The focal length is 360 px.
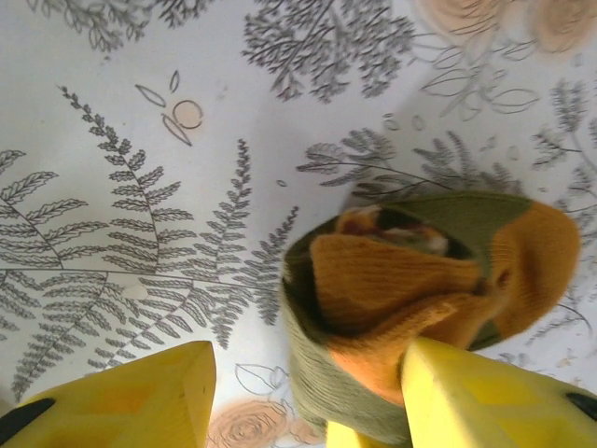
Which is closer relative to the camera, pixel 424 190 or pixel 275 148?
pixel 275 148

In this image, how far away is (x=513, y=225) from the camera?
0.132 meters

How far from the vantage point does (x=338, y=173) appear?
4.63 inches

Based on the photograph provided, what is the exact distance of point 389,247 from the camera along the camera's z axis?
0.097 metres

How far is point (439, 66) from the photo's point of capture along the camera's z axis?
0.112 meters

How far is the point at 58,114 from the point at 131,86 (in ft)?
0.060

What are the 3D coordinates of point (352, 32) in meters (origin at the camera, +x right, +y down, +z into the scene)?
(0.014, -0.053, 0.099)

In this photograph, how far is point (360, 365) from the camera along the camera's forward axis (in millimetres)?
91

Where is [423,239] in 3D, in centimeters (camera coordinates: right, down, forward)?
(3.5, 0.4, 10.5)

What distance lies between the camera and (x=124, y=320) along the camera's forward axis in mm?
117

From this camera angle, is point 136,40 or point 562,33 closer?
point 136,40

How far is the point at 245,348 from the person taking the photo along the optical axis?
14.1 cm

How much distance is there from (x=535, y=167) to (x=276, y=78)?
115 millimetres

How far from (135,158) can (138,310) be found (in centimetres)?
5.1

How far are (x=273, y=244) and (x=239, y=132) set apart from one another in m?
0.039

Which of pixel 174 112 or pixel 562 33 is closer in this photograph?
pixel 174 112

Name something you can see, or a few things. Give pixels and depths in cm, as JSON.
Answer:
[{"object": "socks", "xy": [373, 280], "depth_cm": 9.4}]

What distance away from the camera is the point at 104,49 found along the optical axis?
8.3cm
